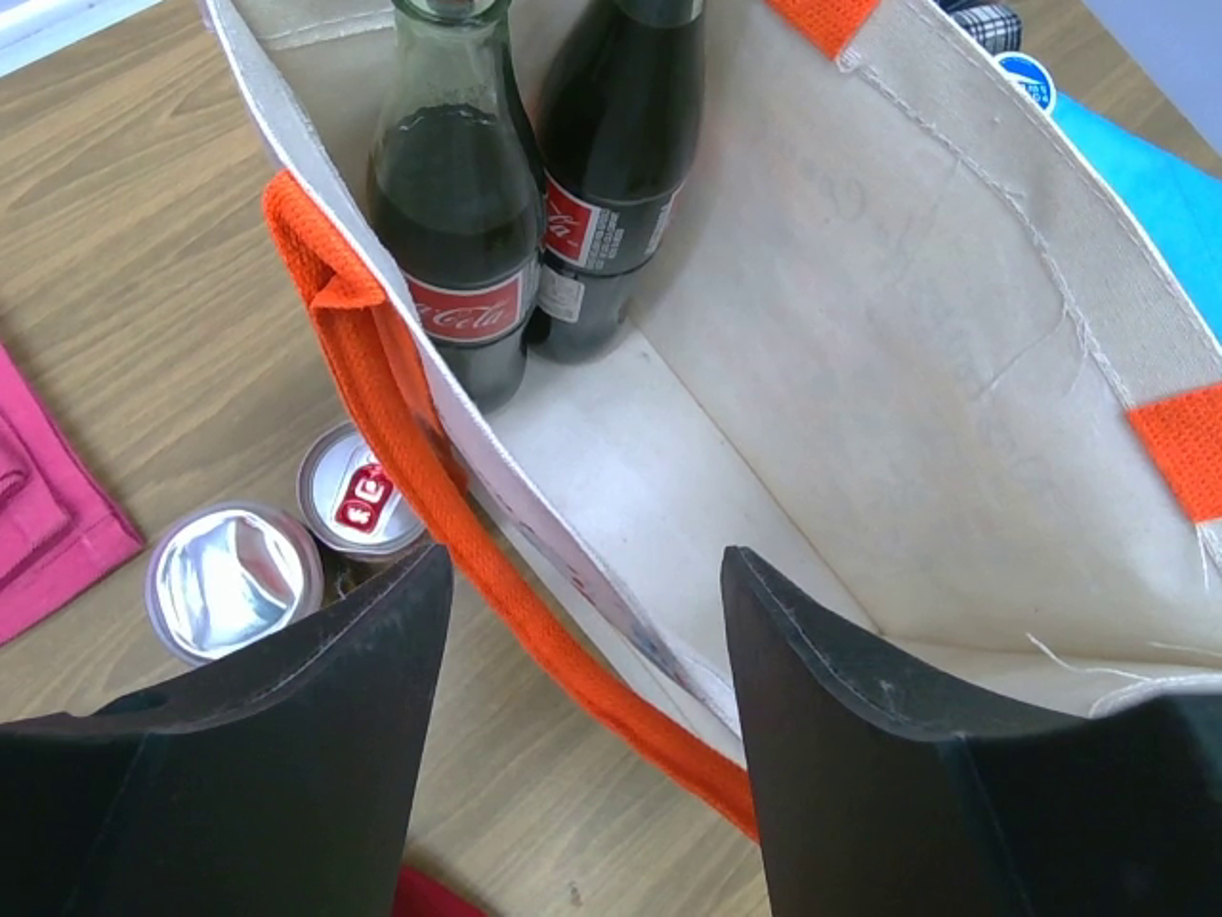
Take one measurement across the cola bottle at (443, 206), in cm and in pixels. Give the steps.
Physical size: about 5.4 cm
Opposite edges: (369, 206), (541, 206)
Apparent size = 541 - 369 = 172 px
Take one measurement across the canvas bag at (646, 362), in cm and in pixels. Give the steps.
Physical size: about 22.6 cm
Opposite edges: (375, 449), (1125, 210)
Apparent size = sqrt((1125 - 375)^2 + (449 - 210)^2) = 787 px
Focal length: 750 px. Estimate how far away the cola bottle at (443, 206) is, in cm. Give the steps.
Depth = focal length * physical size / apparent size = 750 * 5.4 / 172 = 23.5 cm
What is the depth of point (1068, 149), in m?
0.202
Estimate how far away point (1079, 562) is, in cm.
26.1
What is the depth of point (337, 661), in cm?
8.9
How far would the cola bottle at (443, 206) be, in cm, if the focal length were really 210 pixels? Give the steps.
Depth = focal length * physical size / apparent size = 210 * 5.4 / 172 = 6.6 cm
